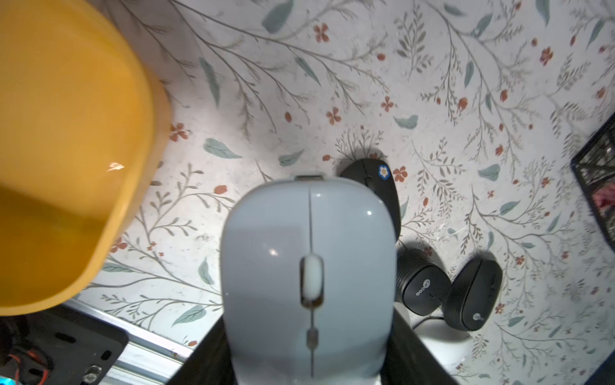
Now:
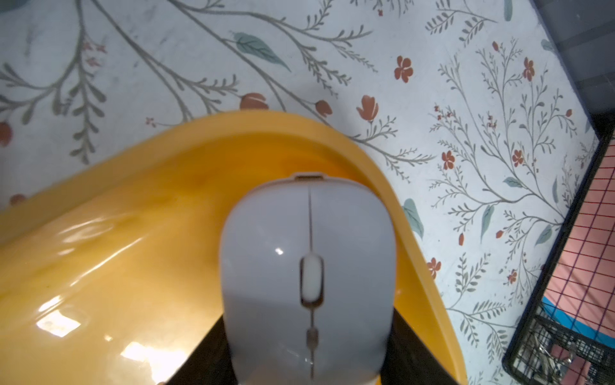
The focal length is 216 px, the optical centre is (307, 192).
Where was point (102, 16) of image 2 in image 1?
out of view
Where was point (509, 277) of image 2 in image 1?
[599, 91]
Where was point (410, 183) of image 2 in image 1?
out of view
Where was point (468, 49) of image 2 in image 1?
out of view
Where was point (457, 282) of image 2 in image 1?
[560, 75]
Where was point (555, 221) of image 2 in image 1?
out of view
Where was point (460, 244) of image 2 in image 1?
[571, 44]
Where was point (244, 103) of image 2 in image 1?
out of view
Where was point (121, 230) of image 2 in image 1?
out of view
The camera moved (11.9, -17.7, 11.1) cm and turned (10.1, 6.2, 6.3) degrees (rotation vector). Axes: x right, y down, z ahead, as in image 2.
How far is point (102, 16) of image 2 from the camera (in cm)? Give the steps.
In image 1: out of view, so can't triangulate
Estimated depth ~ 9.5 cm
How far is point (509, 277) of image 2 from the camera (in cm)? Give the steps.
In image 1: (599, 91)
Lens distortion: small, but non-square pixels can throw off triangulation
Estimated depth ~ 20.7 cm
